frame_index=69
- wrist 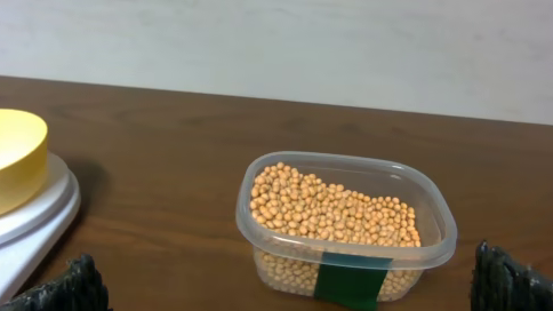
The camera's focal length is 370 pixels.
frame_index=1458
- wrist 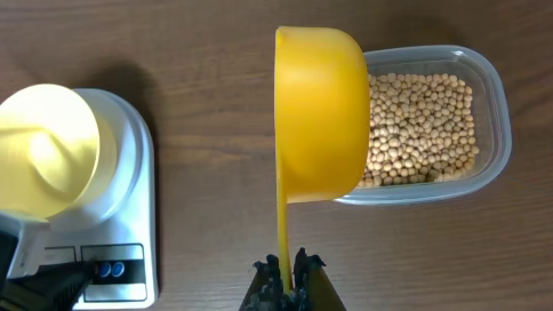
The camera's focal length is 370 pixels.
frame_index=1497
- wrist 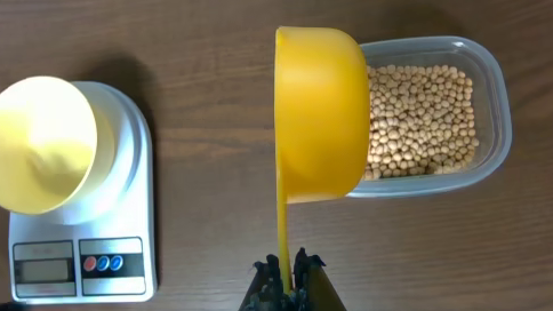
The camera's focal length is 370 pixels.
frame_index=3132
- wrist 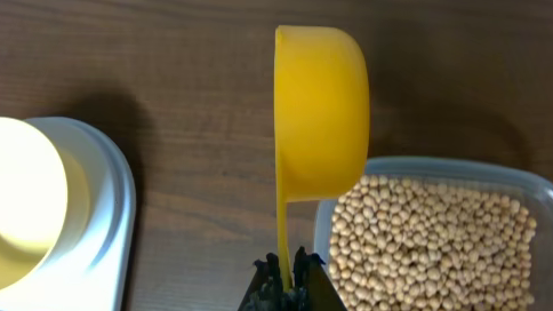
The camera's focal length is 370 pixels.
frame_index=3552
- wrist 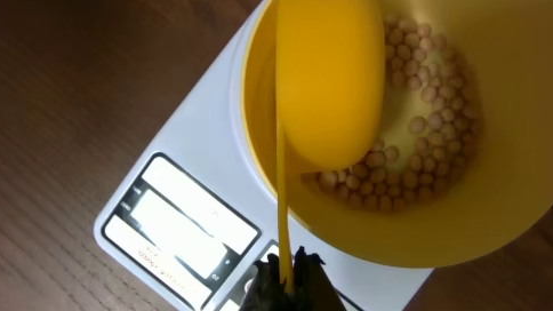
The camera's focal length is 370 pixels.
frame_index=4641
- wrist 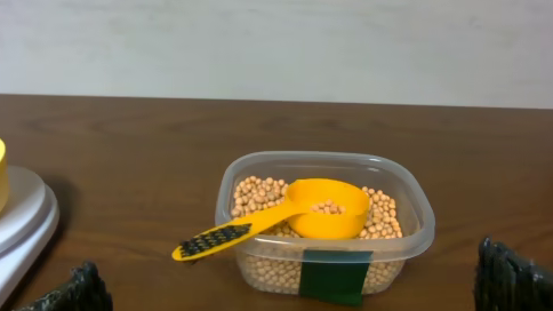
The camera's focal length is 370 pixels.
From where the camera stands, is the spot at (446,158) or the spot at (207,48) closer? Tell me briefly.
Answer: Going with the spot at (446,158).
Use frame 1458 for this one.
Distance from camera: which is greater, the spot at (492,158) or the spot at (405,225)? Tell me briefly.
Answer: The spot at (405,225), I'd say.
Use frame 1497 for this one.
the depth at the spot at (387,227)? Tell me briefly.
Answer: The camera is 34 cm from the spot at (387,227).
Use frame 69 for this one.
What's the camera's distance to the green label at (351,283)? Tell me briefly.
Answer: 27 cm or so.
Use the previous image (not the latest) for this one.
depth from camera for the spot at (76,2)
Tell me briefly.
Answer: I'd say 21 cm.
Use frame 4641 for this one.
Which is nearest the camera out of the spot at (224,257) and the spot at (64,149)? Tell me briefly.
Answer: The spot at (224,257) is closest.
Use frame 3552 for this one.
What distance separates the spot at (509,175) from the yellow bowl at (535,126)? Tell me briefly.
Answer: Approximately 2 cm.
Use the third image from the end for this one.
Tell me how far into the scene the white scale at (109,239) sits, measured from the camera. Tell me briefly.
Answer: Close to 29 cm.
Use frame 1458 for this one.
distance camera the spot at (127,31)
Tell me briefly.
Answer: It's about 42 cm away.
